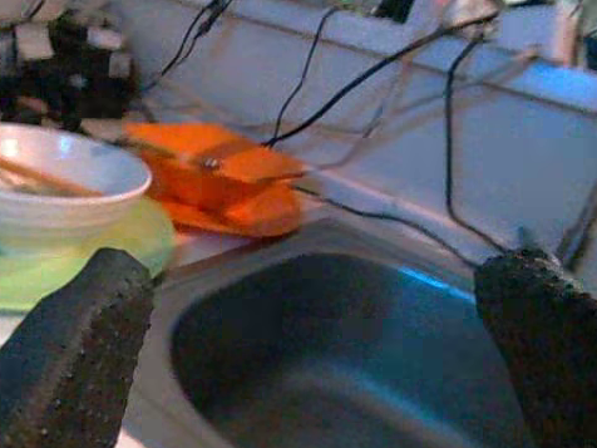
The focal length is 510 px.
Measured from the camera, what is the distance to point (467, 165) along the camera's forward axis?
0.554 metres

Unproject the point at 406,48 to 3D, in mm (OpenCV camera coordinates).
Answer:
(114, -187, 544)

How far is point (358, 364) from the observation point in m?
0.559

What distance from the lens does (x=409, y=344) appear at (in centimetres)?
53.9

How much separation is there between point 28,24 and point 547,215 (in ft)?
2.333

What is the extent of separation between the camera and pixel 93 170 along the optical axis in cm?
39.9

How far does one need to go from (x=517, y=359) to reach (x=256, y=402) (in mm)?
450

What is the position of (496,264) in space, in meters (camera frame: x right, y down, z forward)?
(0.037, 0.008, 0.097)

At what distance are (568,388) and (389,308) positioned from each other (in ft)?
1.546

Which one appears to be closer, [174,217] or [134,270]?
[134,270]

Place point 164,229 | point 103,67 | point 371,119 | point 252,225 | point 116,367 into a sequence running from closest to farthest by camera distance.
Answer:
point 116,367 → point 164,229 → point 252,225 → point 371,119 → point 103,67

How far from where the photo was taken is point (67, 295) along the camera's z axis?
76mm

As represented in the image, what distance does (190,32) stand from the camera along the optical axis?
2.387ft

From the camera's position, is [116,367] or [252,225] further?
[252,225]

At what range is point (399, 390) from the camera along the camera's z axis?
0.550m

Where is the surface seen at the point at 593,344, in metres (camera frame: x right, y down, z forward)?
(0.042, 0.017, 0.072)

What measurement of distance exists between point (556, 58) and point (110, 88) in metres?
0.587

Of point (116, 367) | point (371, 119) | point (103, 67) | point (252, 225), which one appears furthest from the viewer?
point (103, 67)

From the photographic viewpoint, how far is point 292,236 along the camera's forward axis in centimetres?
53.3

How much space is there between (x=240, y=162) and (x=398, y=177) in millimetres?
189

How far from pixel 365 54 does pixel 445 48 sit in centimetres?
9.5

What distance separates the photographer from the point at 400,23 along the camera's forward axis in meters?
0.627

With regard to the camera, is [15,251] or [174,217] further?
[174,217]
